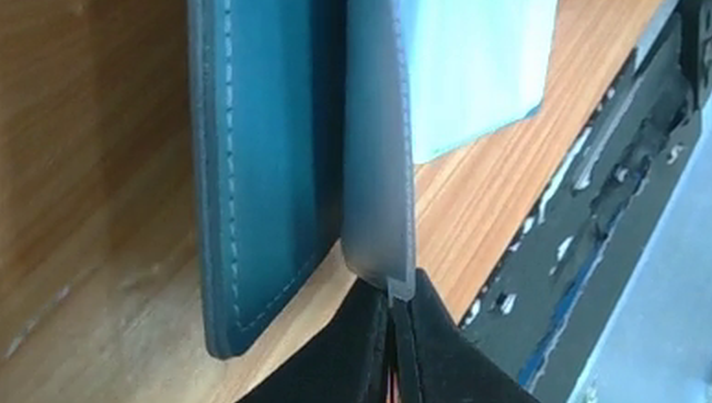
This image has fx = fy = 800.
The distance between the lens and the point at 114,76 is 12.0 cm.
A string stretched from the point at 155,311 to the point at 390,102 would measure 5.5 cm.
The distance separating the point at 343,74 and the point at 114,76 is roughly 4.0 cm.
